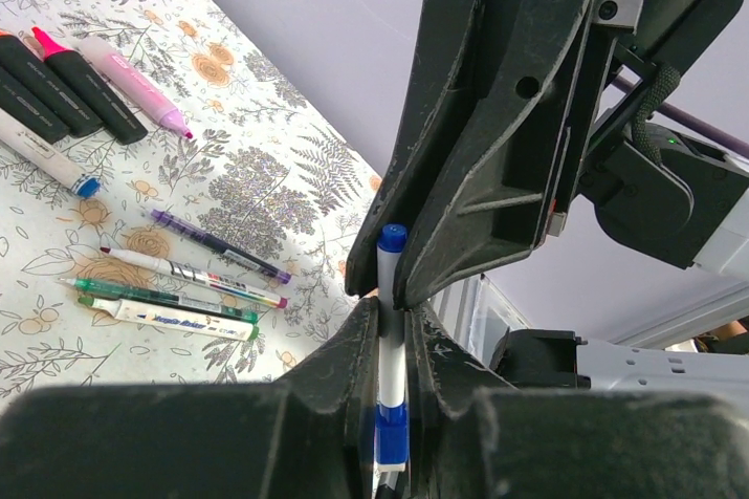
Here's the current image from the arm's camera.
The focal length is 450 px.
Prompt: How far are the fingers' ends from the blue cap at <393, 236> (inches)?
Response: The blue cap at <393, 236> is 1.2 inches away.

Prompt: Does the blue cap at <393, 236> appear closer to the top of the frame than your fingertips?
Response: Yes.

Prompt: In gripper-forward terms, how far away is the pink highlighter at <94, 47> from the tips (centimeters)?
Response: 26.9 centimeters ahead.

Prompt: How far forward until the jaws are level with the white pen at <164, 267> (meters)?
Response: Around 0.104 meters to go.

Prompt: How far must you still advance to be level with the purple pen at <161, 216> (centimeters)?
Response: 14.4 centimeters from the fingertips.

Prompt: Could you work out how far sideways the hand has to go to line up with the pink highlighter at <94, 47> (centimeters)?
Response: It's 24.3 centimeters left.

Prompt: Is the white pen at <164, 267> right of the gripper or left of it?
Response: Left, I think.

